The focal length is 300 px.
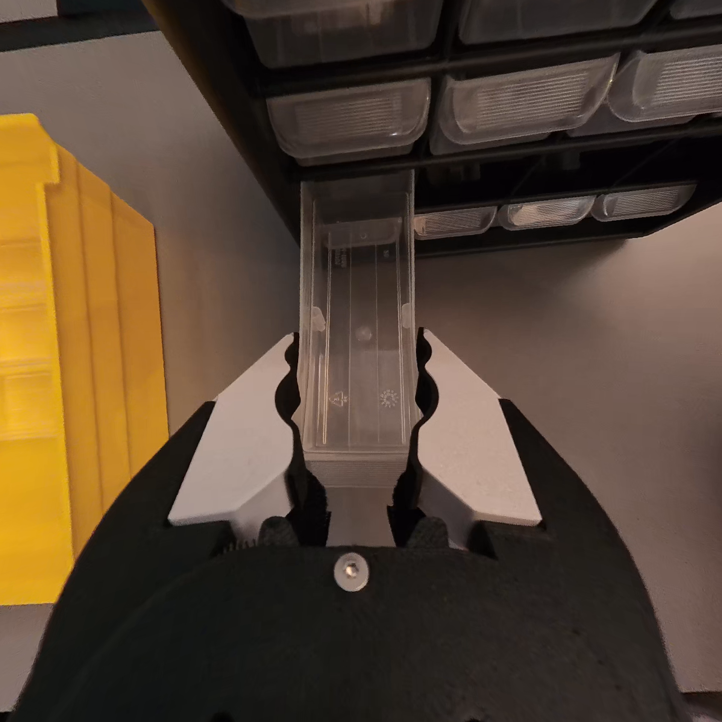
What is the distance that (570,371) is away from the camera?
0.245 meters

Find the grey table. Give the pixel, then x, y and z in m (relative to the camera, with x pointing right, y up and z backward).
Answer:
[566,351], at (0.167, 0.007, -0.246)

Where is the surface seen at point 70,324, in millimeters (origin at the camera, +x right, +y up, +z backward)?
(-161, 20, -168)

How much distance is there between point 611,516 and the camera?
243mm

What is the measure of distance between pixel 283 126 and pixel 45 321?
0.290 metres

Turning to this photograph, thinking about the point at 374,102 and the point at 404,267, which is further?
the point at 404,267

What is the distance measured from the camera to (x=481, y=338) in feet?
0.817

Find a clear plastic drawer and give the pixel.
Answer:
(357, 312)

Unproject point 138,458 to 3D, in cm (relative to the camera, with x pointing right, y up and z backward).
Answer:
(-16.0, -7.0, -21.7)

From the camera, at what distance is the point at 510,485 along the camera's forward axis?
6.8cm

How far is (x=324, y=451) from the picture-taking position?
0.130 metres

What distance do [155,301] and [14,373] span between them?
0.141 m

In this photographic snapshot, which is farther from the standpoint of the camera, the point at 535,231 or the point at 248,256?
the point at 248,256

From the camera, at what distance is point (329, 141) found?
0.372 ft

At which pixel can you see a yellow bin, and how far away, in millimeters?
(70,351), 167 millimeters

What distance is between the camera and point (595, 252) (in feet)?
0.804

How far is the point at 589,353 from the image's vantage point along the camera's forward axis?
245mm

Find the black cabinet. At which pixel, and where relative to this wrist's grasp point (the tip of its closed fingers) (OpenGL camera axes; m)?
(242, 128), offset (-0.039, 0.063, 0.052)

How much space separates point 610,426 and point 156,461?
304mm

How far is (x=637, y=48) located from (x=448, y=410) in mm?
130
